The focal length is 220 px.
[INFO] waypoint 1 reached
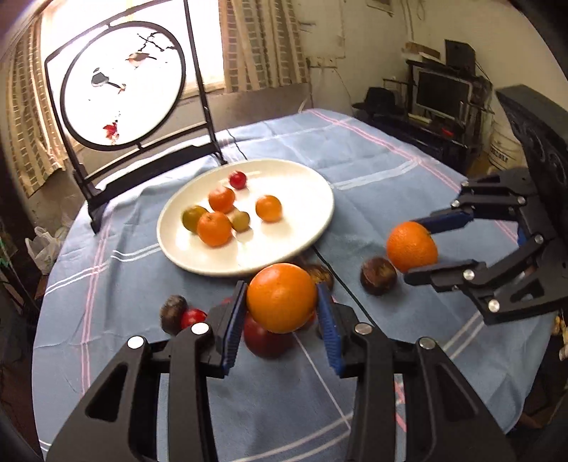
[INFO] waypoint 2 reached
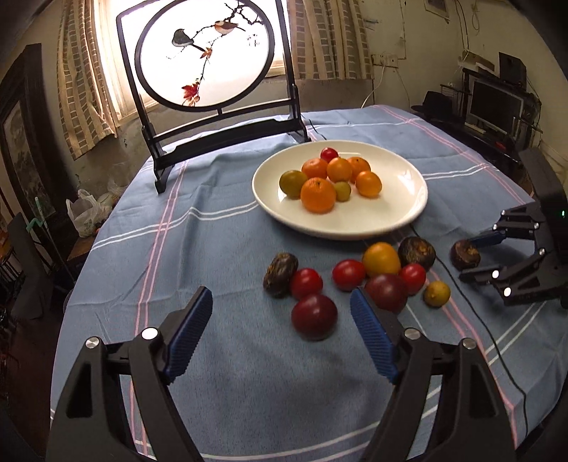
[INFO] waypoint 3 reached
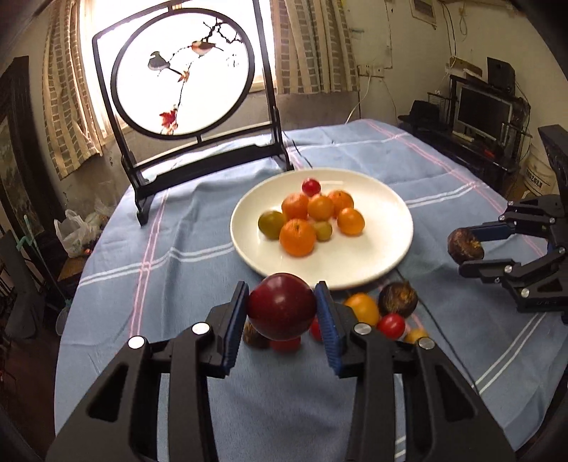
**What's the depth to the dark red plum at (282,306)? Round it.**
4 inches

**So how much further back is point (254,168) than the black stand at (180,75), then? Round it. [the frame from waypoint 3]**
8 inches

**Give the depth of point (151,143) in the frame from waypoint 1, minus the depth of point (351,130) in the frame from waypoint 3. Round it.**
-10 inches

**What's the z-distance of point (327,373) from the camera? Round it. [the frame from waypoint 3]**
7 inches

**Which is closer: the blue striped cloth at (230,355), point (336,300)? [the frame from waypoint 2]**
The blue striped cloth at (230,355)

